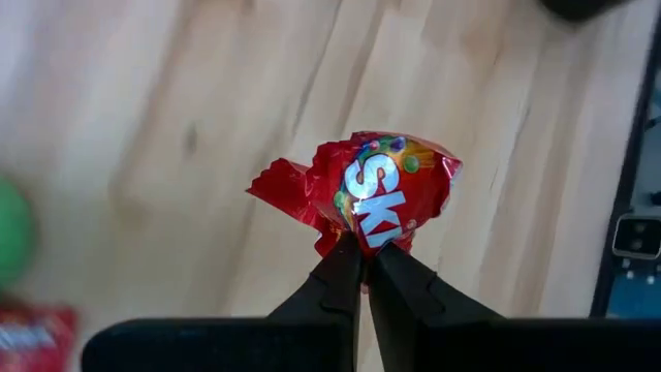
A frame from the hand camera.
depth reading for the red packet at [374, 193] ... 9 cm
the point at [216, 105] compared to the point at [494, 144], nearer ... the point at [216, 105]
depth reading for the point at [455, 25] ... 35 cm
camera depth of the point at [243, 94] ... 31 cm
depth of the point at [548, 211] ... 36 cm
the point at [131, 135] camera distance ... 29 cm
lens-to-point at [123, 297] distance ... 28 cm
